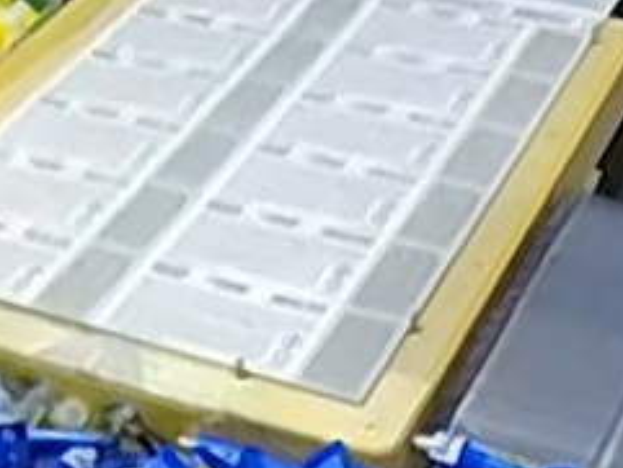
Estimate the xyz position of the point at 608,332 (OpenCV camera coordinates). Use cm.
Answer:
(11.7, 3.9, 60.9)

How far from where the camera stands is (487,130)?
2.366 ft

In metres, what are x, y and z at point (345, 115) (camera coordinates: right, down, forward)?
(0.016, -0.057, 0.750)

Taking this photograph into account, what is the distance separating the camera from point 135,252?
66.8 centimetres

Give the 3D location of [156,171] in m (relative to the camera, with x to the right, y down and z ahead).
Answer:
(-0.071, -0.028, 0.714)

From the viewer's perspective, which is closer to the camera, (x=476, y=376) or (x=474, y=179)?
(x=476, y=376)

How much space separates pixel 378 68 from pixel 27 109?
175mm

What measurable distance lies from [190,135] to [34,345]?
0.156 m

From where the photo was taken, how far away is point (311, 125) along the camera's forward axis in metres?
0.742

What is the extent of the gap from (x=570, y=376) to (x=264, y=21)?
0.312 m

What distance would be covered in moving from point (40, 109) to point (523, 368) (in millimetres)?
296

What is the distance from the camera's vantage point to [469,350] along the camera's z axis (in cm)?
60.4

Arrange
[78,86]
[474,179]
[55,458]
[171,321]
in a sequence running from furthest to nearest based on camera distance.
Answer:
[78,86]
[474,179]
[171,321]
[55,458]

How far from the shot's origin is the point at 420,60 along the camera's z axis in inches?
31.07

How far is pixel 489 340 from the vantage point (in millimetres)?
609

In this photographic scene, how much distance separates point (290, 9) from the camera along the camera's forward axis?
836mm

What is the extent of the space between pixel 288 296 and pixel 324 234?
0.145 feet

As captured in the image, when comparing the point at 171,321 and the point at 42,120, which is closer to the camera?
the point at 171,321

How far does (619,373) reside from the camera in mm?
593

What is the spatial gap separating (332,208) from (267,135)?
65 mm

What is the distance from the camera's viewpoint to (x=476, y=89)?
0.761 metres

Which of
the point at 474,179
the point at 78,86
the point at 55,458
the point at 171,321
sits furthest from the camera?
the point at 78,86
